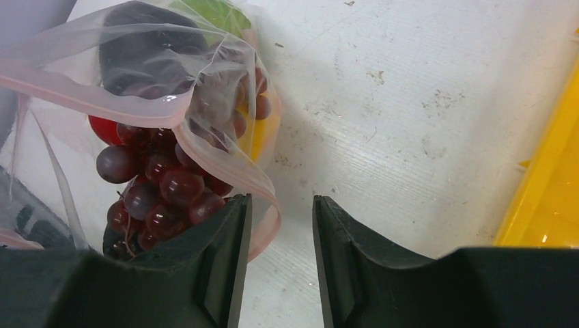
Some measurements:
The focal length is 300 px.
Does the camera see the spot at pixel (397, 98) at a greater distance than the spot at pixel (91, 269)?
yes
Identify the one closer to the camera: the spot at pixel (474, 116) or the spot at pixel (389, 243).
spot at pixel (389, 243)
Estimate the camera's range to the spot at pixel (302, 224). [cm] Round it.
31
Give me the range from the camera to the spot at pixel (287, 160). [cm] Round it.
33
Depth to the spot at pixel (375, 70), please. [cm] Round it.
31
Q: distance between the spot at pixel (474, 116) and the spot at pixel (91, 269)? [cm] Round it.
32
